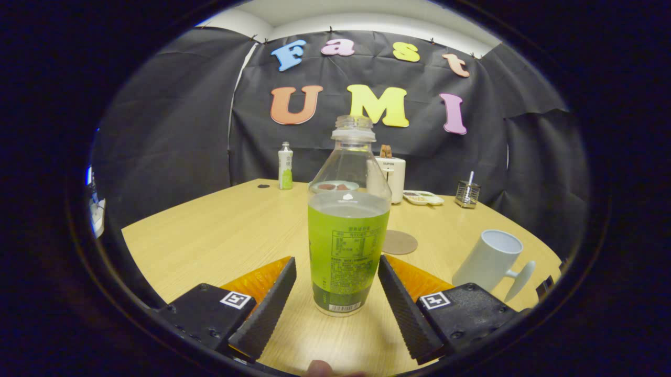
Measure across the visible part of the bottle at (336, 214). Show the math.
Real span: about 5.4 cm
Endpoints: (308, 214), (387, 216)
Span in pixels = sqrt((387 - 308)^2 + (216 - 214)^2) = 79 px
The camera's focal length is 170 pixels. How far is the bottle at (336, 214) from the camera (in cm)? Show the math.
Distance = focal length * real span / span in pixels = 170 * 5.4 / 79 = 11.6 cm
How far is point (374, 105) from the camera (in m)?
0.762
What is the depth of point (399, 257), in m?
0.244
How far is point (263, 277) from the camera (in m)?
0.095
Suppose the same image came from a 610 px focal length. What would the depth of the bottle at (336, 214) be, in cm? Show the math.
Distance = focal length * real span / span in pixels = 610 * 5.4 / 79 = 41.7 cm
